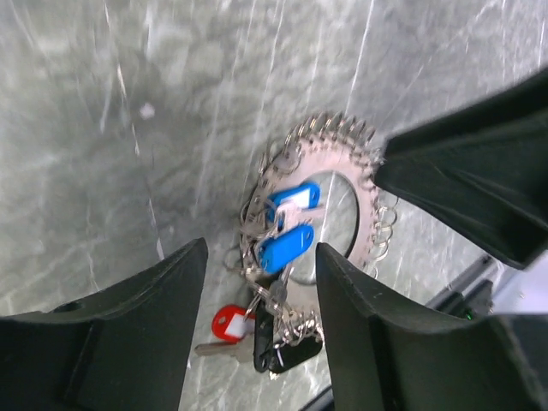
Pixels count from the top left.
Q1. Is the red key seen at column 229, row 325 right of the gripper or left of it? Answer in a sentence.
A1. From the hand's current position, the red key seen at column 229, row 325 is to the left.

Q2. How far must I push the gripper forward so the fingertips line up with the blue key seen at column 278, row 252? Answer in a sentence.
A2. Ignoring sideways offset, the blue key seen at column 278, row 252 is ahead of the fingertips along the approach axis by 3 cm.

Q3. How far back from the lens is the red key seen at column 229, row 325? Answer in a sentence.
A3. The distance between the camera and the red key seen at column 229, row 325 comes out to 21 cm.

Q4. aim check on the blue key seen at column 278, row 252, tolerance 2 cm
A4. no

